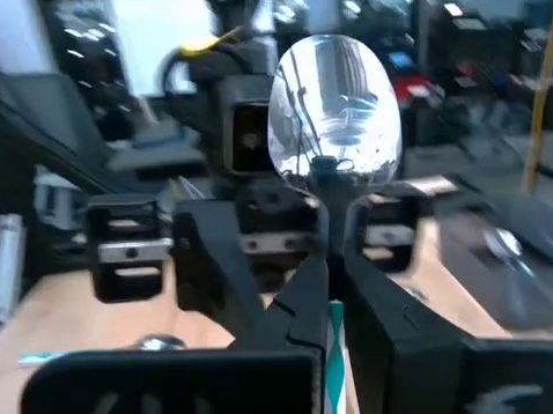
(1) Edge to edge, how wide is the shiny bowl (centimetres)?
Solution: 3.9 cm
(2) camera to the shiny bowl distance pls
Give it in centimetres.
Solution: 10.9 cm
